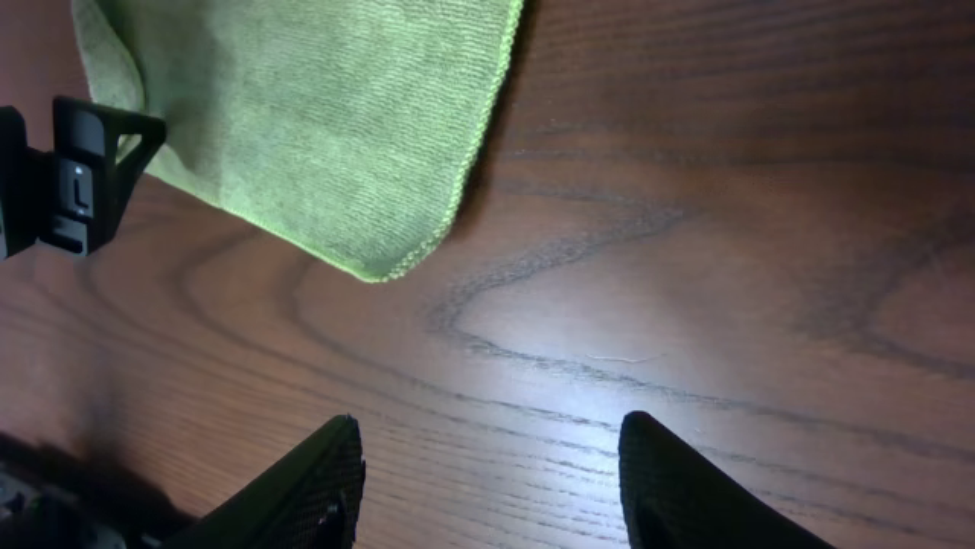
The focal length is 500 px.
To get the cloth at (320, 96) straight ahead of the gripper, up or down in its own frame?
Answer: Up.
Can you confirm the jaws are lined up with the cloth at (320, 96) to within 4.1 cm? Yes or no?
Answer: No.
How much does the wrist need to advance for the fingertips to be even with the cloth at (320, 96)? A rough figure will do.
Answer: Roughly 0.16 m.
